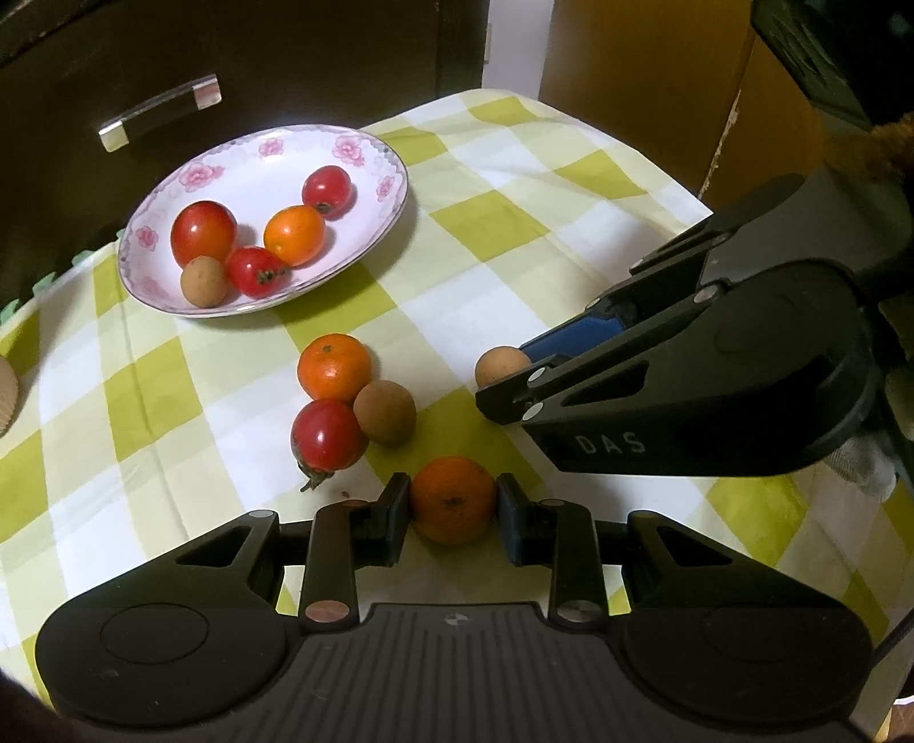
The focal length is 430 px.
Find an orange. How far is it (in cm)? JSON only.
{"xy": [452, 494], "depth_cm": 13.9}
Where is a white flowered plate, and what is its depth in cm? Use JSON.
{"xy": [255, 174], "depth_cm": 26.2}
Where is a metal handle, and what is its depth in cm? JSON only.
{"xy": [201, 94], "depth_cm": 20.0}
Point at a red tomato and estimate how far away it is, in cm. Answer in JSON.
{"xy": [204, 228], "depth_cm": 19.2}
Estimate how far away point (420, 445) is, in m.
0.18
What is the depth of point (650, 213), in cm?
27.4
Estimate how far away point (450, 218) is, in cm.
26.2
